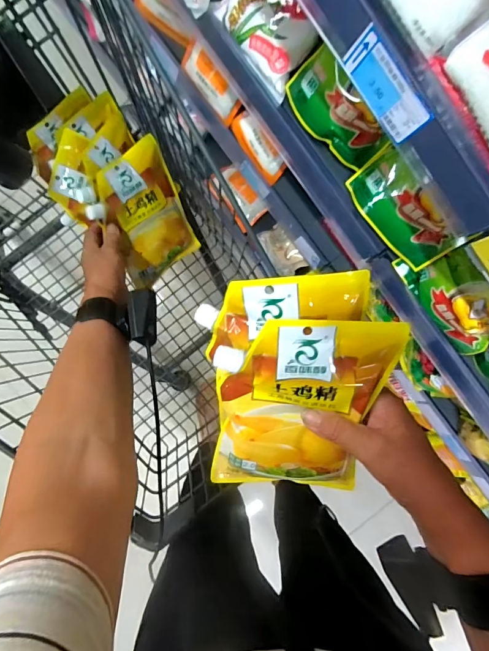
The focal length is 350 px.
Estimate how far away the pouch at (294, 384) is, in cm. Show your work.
Edge pixels: (213, 480), (408, 326)
Actual size ≈ 23.5 cm
Size in pixels = √((408 - 213)² + (480 - 326)²) = 248 px
Distance = focal length · actual size / size in pixels = 350 · 23.5 / 248 = 33.2 cm
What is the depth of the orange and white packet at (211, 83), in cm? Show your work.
Edge pixels: (187, 49), (235, 115)
Actual size ≈ 15.3 cm
Size in pixels = √((235 - 187)² + (115 - 49)²) = 82 px
Distance = focal length · actual size / size in pixels = 350 · 15.3 / 82 = 65.3 cm
